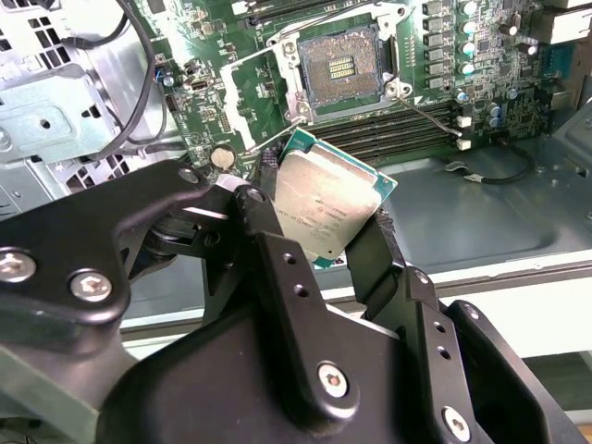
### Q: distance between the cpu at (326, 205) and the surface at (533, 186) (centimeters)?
19.5

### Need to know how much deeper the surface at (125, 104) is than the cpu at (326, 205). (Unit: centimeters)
16.4

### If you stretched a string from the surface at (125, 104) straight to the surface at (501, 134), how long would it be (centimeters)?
32.1

